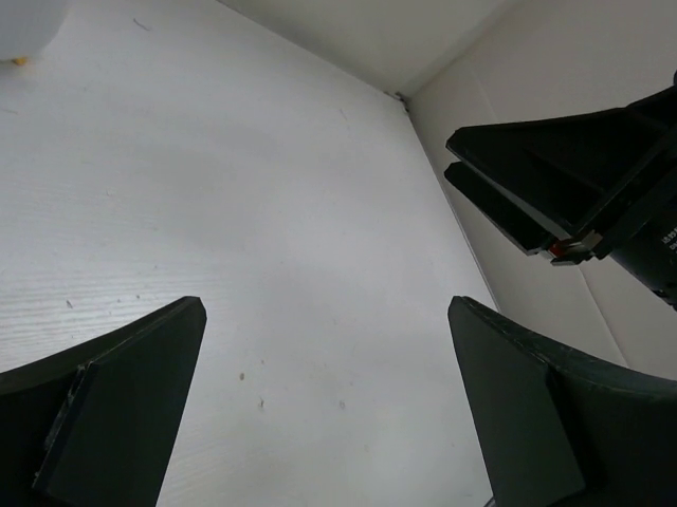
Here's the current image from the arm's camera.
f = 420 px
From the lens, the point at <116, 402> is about 0.093 m away.
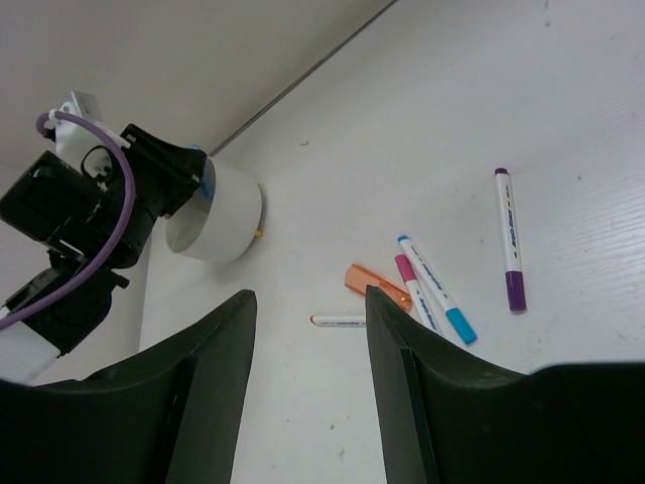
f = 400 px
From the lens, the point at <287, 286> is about 0.522 m away.
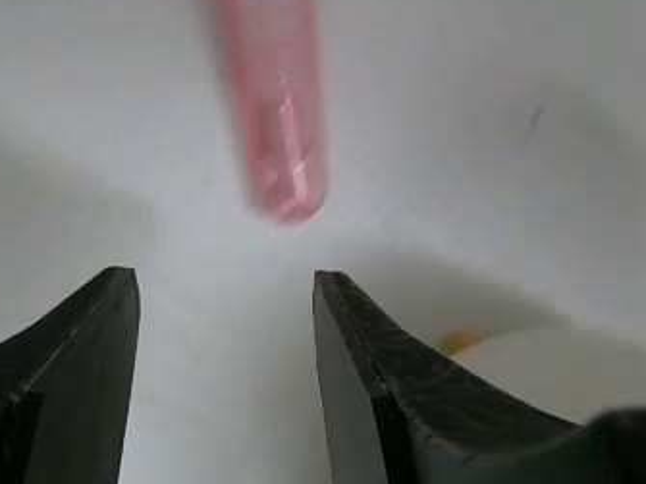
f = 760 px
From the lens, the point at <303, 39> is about 0.220 m away.
